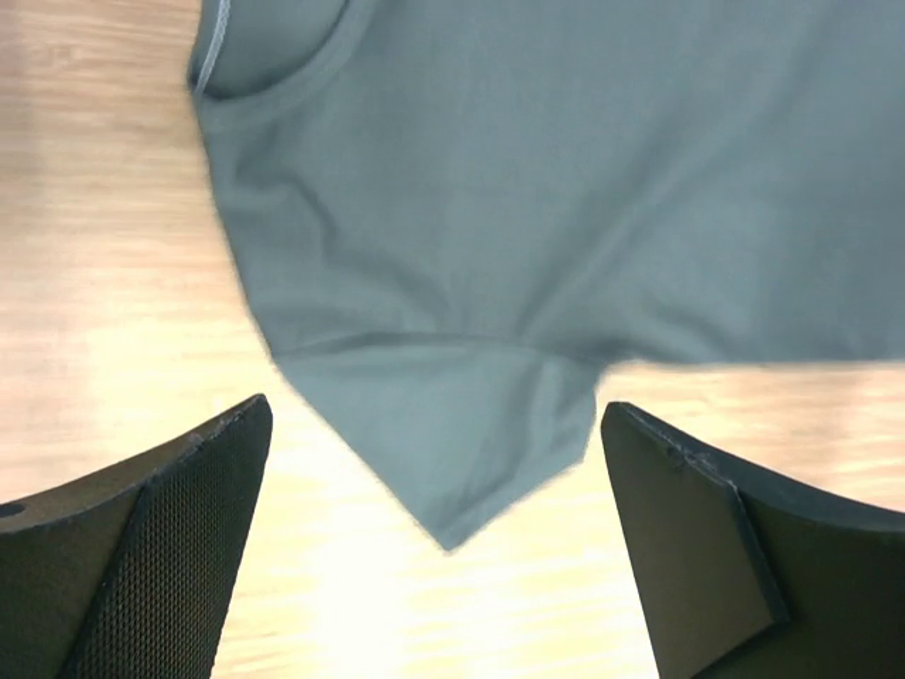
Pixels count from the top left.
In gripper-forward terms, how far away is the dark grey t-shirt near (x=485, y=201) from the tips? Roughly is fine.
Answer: Still 16 cm.
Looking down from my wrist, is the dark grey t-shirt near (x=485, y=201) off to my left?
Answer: no
